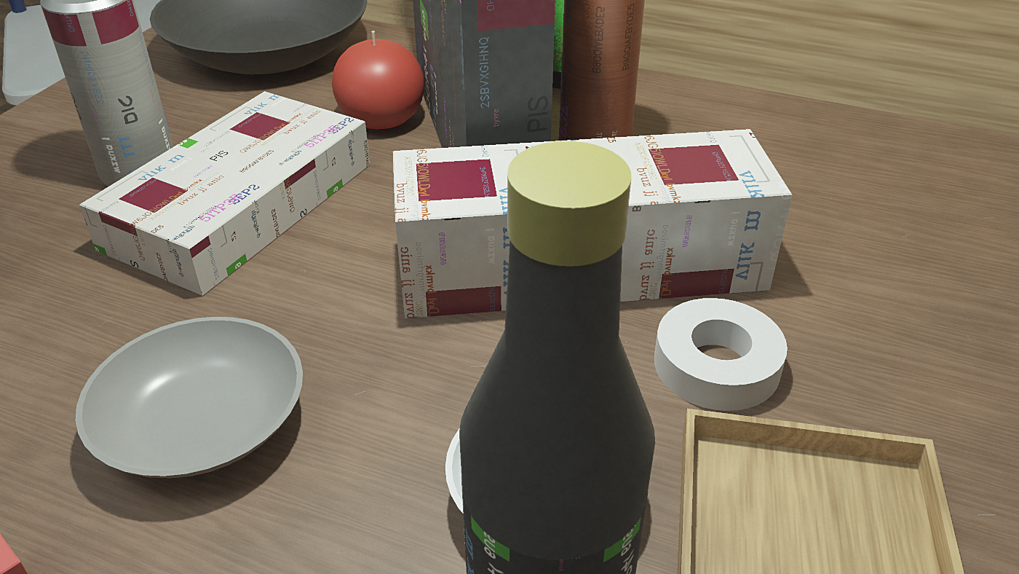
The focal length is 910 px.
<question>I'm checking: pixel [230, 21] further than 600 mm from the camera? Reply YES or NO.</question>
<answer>YES</answer>
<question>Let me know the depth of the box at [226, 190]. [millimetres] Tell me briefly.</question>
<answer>About 566 mm from the camera.</answer>
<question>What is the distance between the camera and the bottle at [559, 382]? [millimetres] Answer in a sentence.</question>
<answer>That's 242 mm.</answer>
